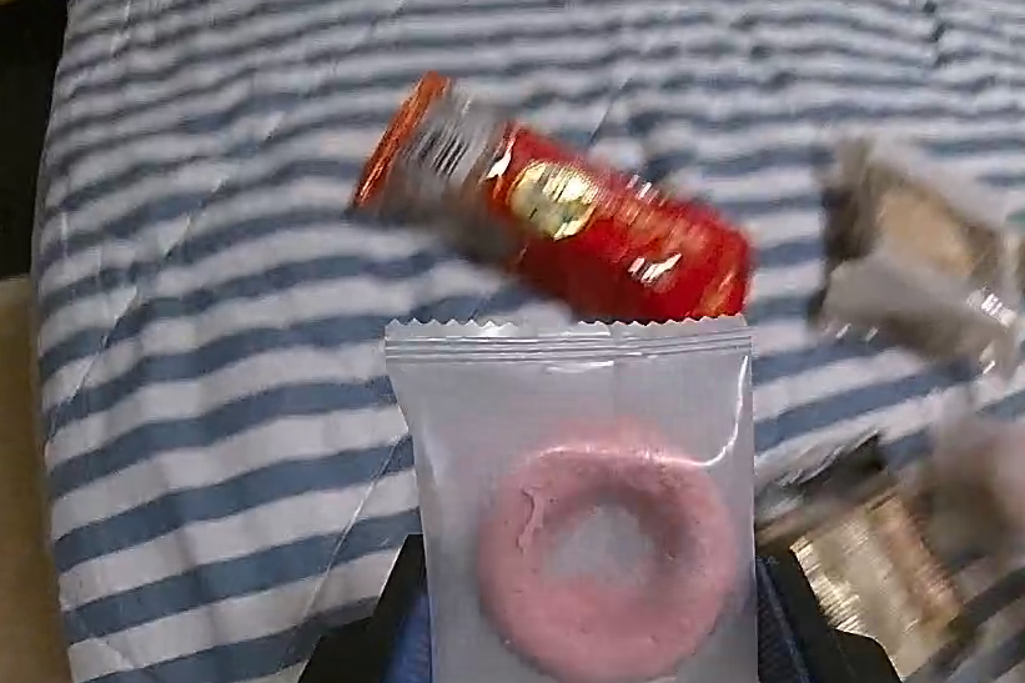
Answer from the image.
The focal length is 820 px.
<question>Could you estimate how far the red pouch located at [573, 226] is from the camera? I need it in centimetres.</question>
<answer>Somewhere near 26.4cm.</answer>
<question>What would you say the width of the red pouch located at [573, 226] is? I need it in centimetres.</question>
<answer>roughly 4.7cm</answer>
